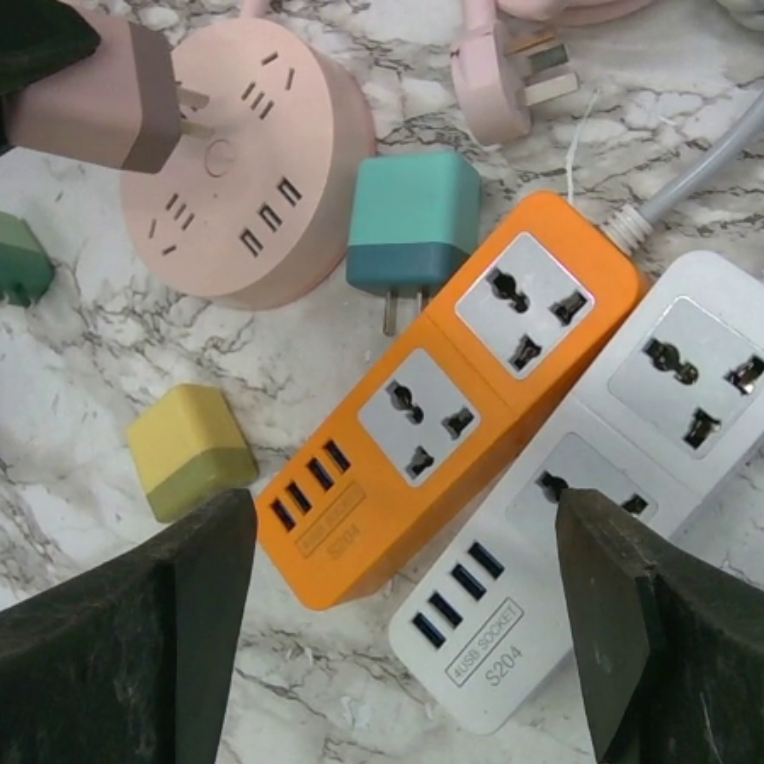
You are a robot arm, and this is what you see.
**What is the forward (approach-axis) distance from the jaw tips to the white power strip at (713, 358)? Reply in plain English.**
5.7 centimetres along the approach axis.

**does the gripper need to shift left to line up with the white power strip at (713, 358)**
Nope.

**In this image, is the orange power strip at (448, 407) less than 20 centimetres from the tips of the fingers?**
Yep.

